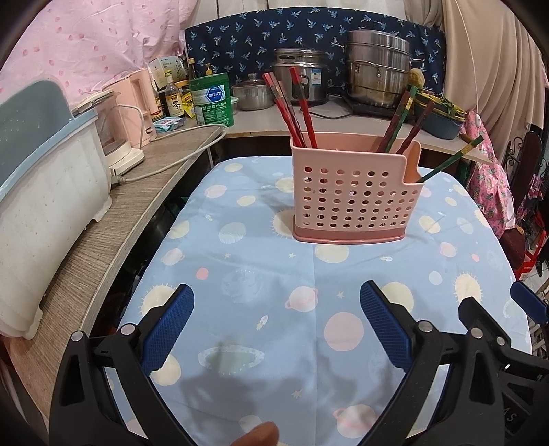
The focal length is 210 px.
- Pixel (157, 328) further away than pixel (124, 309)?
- No
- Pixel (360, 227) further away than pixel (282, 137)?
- No
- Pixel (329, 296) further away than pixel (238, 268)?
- No
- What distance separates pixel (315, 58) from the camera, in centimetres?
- About 65.6 cm
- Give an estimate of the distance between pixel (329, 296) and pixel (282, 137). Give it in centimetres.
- About 50.3 cm
